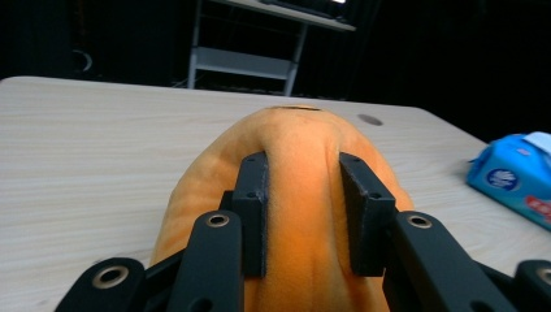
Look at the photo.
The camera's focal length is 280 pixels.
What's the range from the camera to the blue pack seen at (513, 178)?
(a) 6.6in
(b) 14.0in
b
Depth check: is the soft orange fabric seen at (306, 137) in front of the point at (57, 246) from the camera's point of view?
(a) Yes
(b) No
a
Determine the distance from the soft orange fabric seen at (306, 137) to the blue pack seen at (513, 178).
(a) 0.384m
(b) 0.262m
a
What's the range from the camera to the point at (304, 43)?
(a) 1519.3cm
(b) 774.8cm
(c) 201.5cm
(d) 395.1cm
c
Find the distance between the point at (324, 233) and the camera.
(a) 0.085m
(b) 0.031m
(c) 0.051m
a
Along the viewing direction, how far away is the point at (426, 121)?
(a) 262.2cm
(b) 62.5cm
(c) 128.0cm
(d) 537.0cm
b
